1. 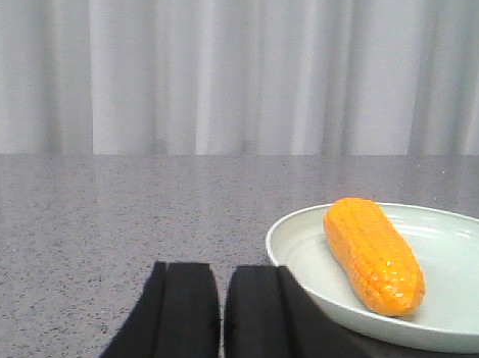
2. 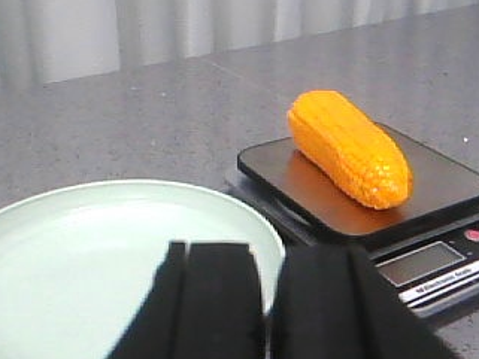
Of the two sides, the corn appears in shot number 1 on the right.
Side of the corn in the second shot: right.
